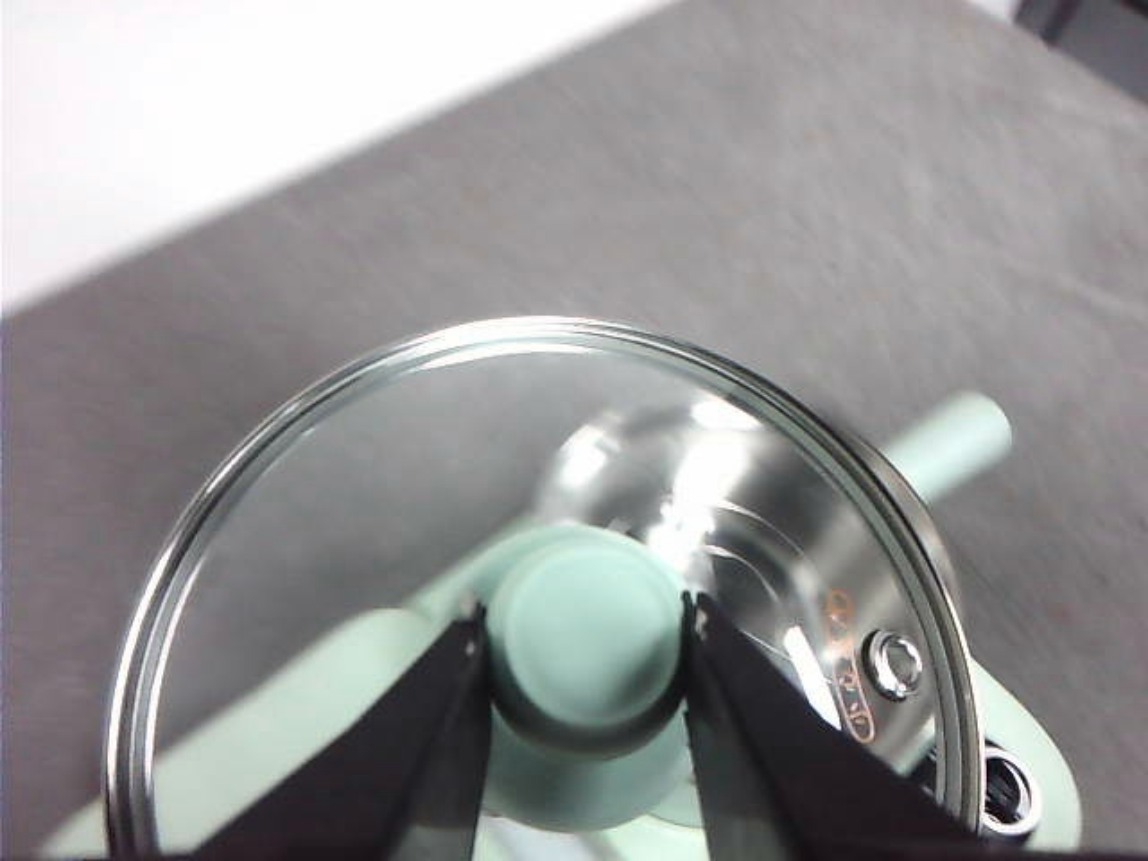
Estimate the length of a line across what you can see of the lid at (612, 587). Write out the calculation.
Physical size ≈ 15.5 cm
Edge pixels: (146, 587), (944, 587)
Apparent size = 944 - 146 = 798 px
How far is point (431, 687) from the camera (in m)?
0.09
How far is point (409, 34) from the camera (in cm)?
55.4
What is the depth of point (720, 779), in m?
0.10
